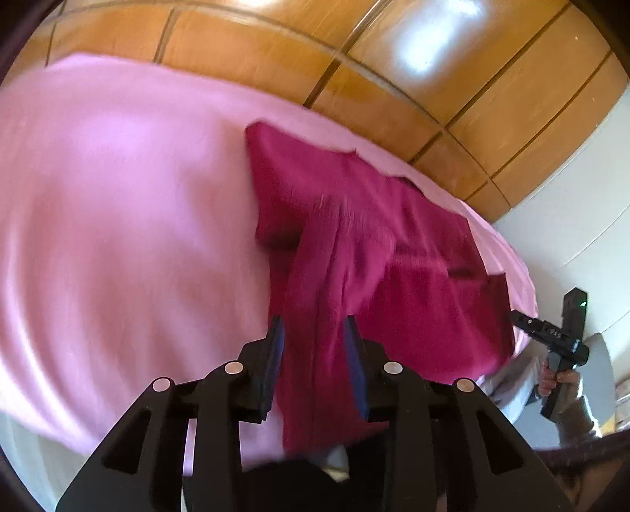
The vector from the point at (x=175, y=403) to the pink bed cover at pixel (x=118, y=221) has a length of 17 cm.
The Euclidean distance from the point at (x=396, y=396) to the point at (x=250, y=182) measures 25 cm.
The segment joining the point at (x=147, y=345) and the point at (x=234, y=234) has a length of 12 cm.
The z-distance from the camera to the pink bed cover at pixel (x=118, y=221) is 15 cm.
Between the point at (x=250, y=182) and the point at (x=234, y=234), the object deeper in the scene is the point at (x=250, y=182).
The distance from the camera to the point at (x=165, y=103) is 25 cm.
